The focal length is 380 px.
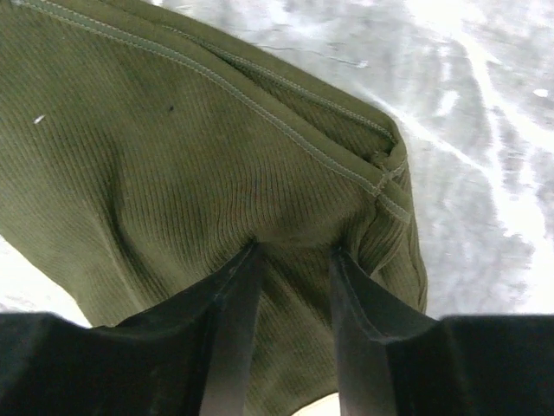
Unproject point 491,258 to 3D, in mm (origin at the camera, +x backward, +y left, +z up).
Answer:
(-142, -85, -20)

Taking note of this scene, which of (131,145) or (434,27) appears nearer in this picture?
(434,27)

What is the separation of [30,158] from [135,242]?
1.88 inches

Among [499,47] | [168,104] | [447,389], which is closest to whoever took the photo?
[447,389]

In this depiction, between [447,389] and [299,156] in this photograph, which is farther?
[299,156]

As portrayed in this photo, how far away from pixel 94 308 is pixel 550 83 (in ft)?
0.65

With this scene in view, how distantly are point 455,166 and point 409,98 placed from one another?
0.098 feet

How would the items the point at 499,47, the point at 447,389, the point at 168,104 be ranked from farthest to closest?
the point at 168,104
the point at 499,47
the point at 447,389

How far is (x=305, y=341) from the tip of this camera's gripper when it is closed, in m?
0.04

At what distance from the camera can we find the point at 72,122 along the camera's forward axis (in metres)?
0.14

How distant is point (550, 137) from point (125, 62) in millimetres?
145

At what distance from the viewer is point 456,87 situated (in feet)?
0.38

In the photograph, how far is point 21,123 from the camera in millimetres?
141

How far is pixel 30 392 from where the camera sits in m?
0.04

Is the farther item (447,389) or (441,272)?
(441,272)

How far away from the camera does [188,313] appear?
8.3 cm

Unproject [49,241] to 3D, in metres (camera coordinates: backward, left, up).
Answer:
(-0.162, 0.093, -0.014)

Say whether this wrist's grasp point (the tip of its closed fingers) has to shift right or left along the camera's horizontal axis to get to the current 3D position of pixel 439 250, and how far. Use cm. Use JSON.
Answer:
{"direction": "right", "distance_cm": 5.8}

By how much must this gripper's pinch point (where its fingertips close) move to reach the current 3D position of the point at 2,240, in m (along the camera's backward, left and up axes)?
(-0.029, 0.130, 0.003)

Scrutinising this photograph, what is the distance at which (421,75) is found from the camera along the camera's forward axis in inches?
4.61

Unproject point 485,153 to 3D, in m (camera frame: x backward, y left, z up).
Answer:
(-0.125, -0.072, 0.019)

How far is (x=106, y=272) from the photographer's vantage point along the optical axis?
165 millimetres

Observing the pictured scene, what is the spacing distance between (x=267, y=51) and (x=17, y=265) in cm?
15.3

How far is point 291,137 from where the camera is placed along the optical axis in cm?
12.6

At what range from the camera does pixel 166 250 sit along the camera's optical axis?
0.490 feet

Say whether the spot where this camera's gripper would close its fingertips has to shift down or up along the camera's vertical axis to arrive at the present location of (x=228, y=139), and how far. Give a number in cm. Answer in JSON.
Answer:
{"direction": "up", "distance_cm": 4.1}

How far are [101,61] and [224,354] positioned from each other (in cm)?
10.5
